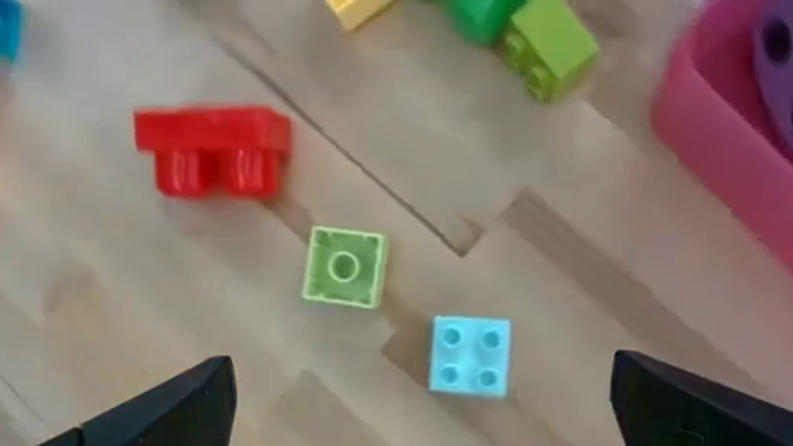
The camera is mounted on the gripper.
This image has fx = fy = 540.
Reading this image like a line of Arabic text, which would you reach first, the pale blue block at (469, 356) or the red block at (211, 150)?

the pale blue block

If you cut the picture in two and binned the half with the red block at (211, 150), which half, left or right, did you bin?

left

